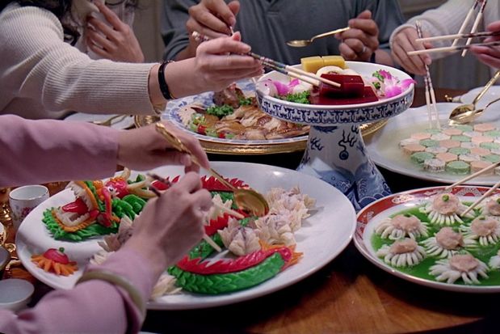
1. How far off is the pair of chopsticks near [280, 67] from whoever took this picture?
129.6 cm.
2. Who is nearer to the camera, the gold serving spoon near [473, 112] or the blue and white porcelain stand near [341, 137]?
Pretty sure it's the blue and white porcelain stand.
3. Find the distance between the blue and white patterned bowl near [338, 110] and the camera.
The camera is 126.9 cm from the blue and white patterned bowl near [338, 110].
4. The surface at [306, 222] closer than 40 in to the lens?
No.
